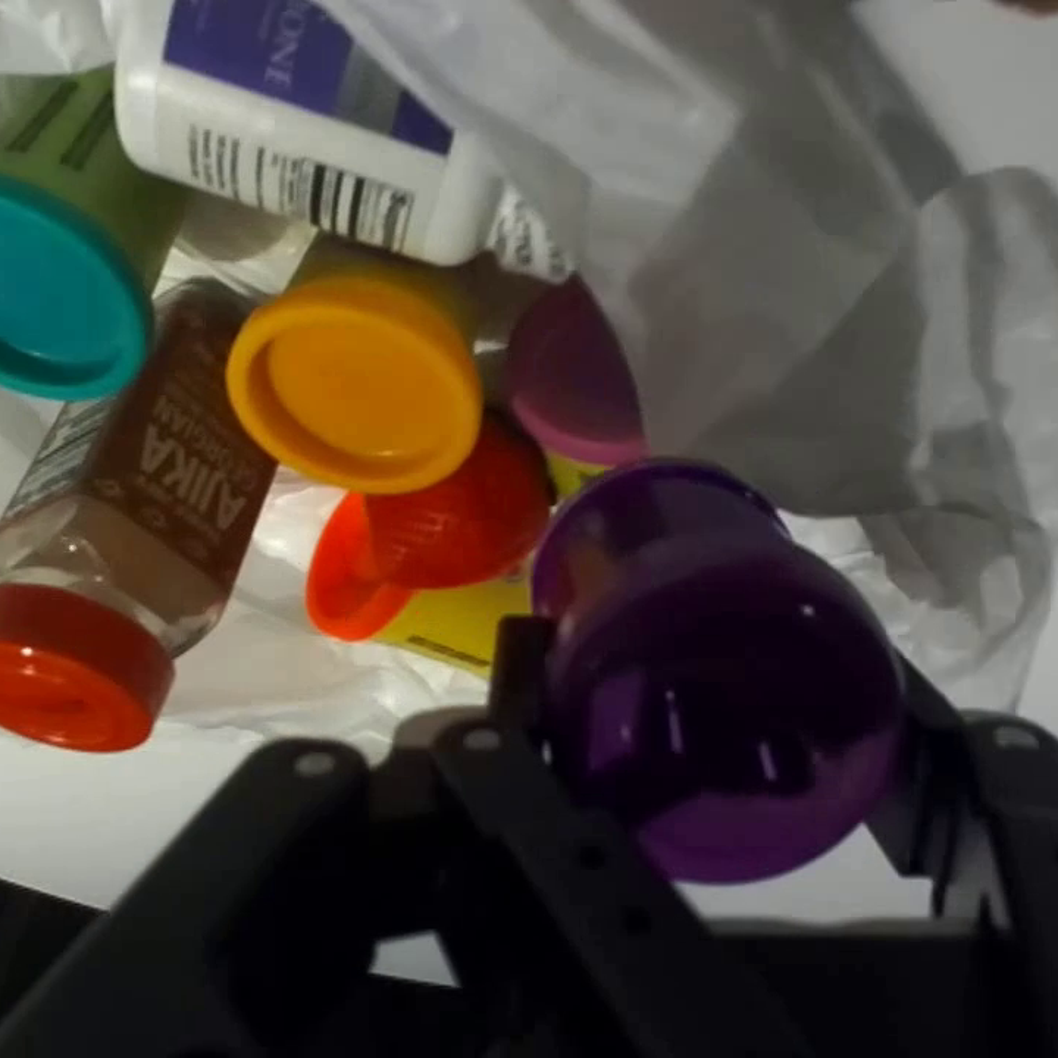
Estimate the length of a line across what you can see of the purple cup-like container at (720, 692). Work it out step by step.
Actual size ≈ 6.2 cm
Edge pixels: (549, 528), (855, 829)
Size in pixels = √((855 − 549)² + (829 − 528)²) = 429 px
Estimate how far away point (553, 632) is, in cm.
15.6
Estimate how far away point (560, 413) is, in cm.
22.6
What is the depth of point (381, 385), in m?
0.210
